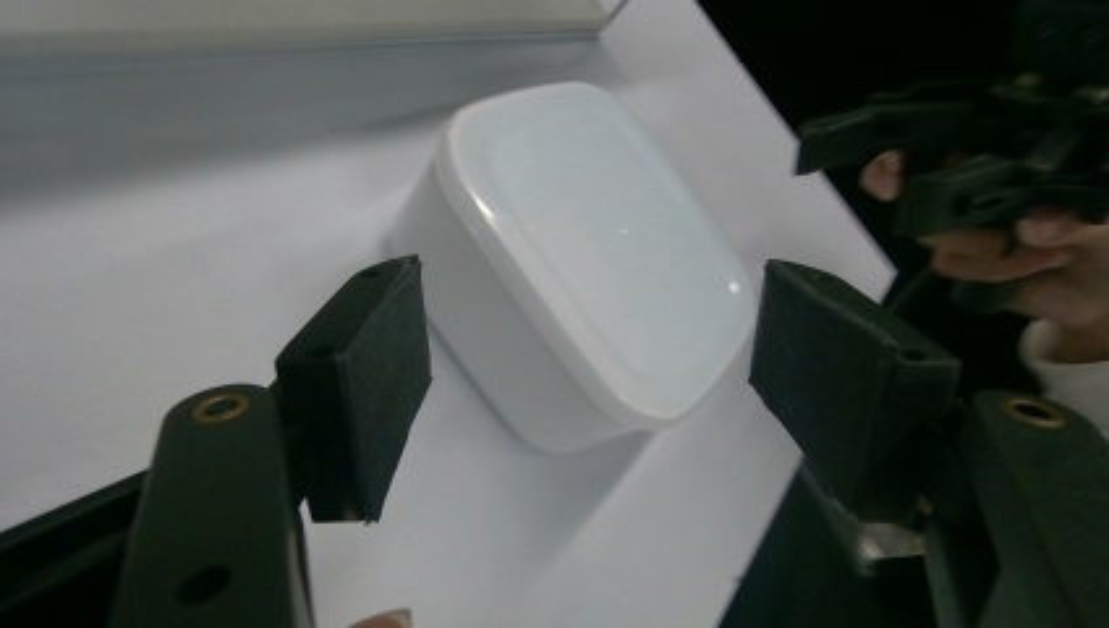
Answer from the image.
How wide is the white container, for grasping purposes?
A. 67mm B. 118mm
B
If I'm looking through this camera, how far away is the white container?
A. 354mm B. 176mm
B
